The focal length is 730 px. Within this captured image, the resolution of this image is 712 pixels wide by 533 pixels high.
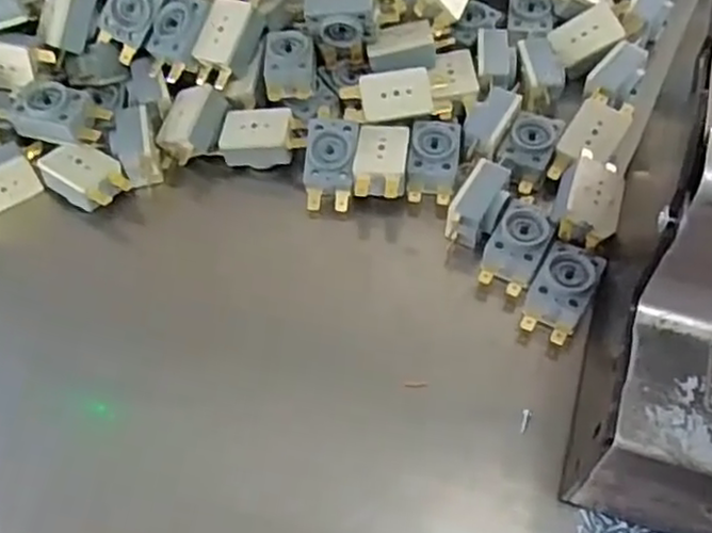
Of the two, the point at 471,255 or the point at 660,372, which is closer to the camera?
the point at 660,372

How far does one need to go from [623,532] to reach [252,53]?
305 millimetres

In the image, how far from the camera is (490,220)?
359 millimetres

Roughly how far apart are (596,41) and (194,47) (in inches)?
8.95

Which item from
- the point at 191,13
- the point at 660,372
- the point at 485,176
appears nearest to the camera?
the point at 660,372

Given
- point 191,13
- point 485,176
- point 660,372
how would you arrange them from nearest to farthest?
point 660,372 → point 485,176 → point 191,13

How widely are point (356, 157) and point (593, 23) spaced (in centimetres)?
16.5

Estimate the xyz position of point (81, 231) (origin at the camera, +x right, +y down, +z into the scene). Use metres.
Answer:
(-0.154, -0.019, 0.408)

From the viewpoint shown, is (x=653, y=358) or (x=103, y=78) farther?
(x=103, y=78)

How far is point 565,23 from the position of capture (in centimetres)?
42.6

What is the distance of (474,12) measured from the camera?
1.432ft

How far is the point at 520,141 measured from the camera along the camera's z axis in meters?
0.385

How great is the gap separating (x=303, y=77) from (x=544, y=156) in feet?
0.446

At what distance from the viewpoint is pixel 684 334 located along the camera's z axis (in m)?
0.253

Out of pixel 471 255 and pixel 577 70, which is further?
pixel 577 70

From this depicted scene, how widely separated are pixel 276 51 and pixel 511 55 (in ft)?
0.434

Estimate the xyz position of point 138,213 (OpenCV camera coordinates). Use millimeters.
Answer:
(-123, -30, 410)

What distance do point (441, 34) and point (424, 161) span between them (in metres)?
0.083

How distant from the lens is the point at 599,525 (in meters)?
0.294

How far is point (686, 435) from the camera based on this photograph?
0.765 ft

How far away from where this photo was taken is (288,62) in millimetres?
393

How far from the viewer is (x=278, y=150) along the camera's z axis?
39.5cm

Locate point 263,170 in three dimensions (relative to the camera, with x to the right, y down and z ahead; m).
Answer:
(-0.052, -0.054, 0.406)
